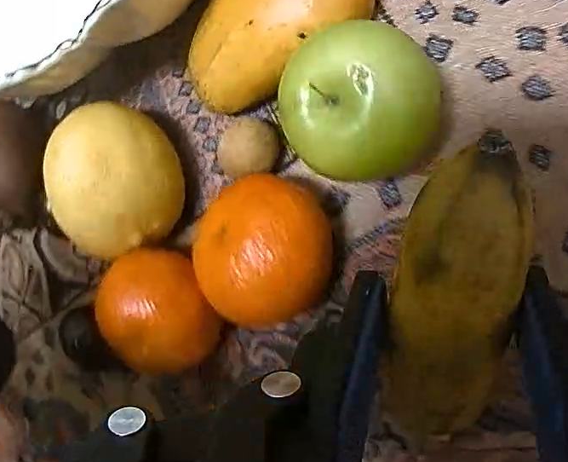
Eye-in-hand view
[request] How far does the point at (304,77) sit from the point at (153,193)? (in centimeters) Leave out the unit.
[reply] 7.1
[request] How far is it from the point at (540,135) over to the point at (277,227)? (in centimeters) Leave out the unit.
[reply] 8.7
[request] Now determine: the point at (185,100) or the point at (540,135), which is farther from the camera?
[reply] point at (185,100)
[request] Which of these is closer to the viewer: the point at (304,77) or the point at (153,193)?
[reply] point at (304,77)
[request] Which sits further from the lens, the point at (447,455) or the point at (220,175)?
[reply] point at (220,175)
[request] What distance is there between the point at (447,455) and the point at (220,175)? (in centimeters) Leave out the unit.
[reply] 13.0
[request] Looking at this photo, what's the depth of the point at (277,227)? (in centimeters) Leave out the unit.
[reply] 15.3
